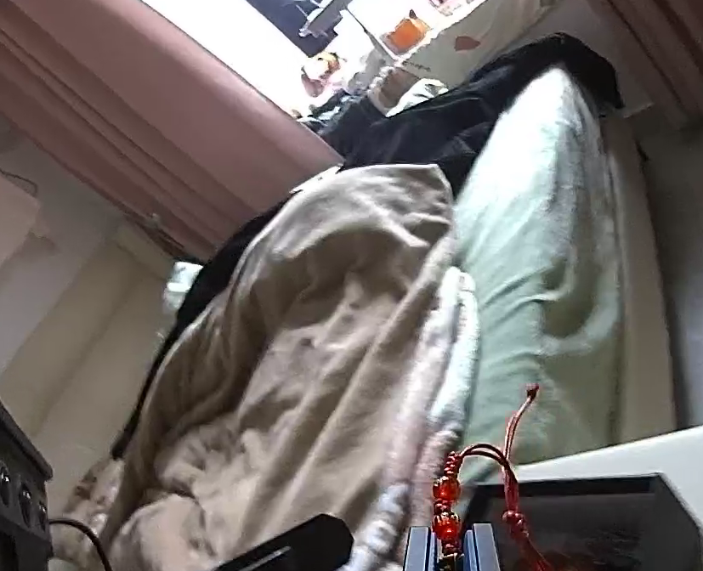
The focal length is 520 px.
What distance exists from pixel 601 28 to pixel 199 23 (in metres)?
1.447

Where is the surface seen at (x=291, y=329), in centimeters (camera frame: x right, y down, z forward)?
(-7.0, 4.9, 60.2)

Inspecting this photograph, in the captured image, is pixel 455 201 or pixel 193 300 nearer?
pixel 455 201

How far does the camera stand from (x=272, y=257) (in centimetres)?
66.4

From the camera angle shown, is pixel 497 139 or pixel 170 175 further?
pixel 170 175

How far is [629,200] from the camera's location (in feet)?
2.809

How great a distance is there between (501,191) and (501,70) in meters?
0.508

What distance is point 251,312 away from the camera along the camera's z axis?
2.253 ft

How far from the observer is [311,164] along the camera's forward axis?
184.6 centimetres

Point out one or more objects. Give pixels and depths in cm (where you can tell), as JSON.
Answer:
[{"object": "open black cardboard box", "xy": [680, 549], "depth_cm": 15.7}, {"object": "red beaded cord bracelet", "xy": [448, 506]}]

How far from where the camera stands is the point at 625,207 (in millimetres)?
804

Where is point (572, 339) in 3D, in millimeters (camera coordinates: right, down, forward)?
(211, 47, 471)

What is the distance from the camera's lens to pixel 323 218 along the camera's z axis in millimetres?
644

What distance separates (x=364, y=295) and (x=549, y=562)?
0.392 metres

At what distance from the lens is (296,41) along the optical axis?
201.4cm

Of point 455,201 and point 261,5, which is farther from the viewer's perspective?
point 261,5

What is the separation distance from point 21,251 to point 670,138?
2512mm

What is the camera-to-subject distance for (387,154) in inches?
42.70
